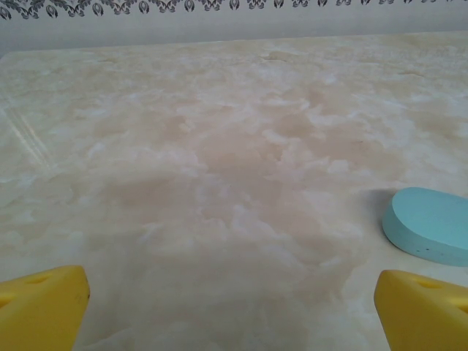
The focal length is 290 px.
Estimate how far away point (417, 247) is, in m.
0.17
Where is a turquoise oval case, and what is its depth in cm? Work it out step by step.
Location: (425, 222)
Edges: (421, 258), (436, 190)
Apparent span = sqrt((436 - 421)^2 + (258 - 190)^2) = 70 px
Physical span ≈ 4.3 cm
Depth = focal length * physical span / apparent span = 290 * 4.3 / 70 = 17.8 cm
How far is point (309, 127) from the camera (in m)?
0.27
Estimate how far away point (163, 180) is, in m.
0.23
